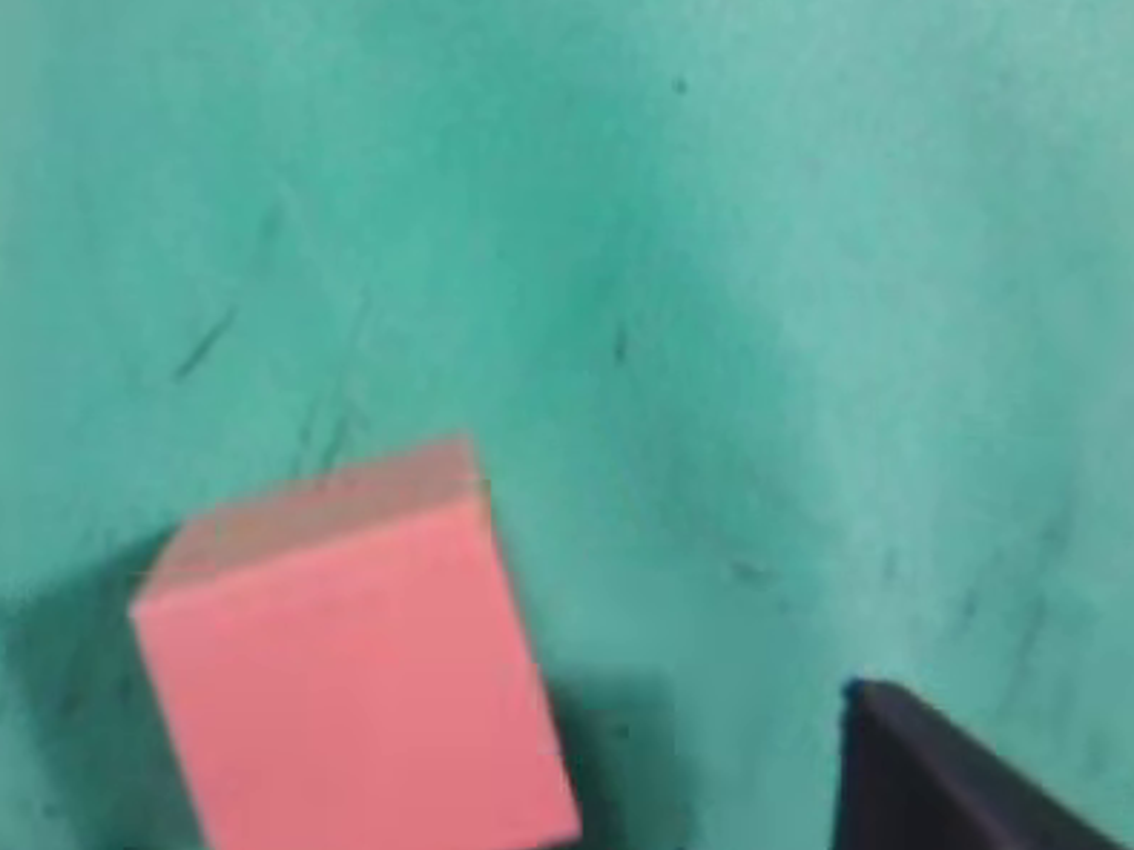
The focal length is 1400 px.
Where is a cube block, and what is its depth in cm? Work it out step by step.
Pixel: (360, 690)
Edge pixels: (167, 740), (525, 635)
Span in pixels = √((525 − 167)² + (740 − 635)²) = 373 px
Actual span ≈ 3.0 cm
Depth = focal length × actual span / span in pixels = 1400 × 3.0 / 373 = 11.3 cm
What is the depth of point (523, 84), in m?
0.14
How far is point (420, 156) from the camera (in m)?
0.14
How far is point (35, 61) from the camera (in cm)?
13.8
